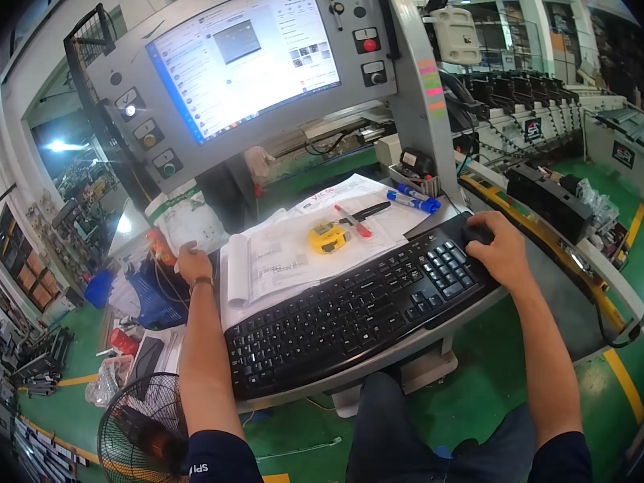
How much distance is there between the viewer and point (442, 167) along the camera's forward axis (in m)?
0.52

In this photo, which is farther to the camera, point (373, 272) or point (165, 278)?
point (165, 278)

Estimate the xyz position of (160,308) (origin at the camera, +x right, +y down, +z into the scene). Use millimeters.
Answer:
(-696, 286, 878)

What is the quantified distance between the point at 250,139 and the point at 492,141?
2.25 meters

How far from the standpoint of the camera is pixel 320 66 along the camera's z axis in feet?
1.41

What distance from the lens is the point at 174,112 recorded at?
15.35 inches

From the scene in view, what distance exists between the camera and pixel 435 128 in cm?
47.3

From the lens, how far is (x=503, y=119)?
5.409 ft

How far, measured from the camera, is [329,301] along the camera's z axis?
0.39 meters

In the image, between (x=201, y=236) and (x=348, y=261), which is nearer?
(x=348, y=261)

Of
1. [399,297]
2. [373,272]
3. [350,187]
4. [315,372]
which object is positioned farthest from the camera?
[350,187]

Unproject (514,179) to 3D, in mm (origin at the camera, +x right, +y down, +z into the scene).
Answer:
(840, -273, 819)

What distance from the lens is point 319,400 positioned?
122.7 centimetres

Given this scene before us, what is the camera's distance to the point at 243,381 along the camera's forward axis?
0.34 m

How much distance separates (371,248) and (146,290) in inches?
35.40

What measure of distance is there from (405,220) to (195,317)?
45.4cm

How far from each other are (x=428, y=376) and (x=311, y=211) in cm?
101.3

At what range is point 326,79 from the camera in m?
0.45

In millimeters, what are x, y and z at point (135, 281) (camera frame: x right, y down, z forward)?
(-746, 157, 774)

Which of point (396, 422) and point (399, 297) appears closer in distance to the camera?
point (399, 297)

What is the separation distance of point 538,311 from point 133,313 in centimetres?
131.8

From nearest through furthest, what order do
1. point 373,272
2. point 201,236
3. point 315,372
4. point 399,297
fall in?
point 315,372, point 399,297, point 373,272, point 201,236

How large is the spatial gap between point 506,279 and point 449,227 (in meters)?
0.17
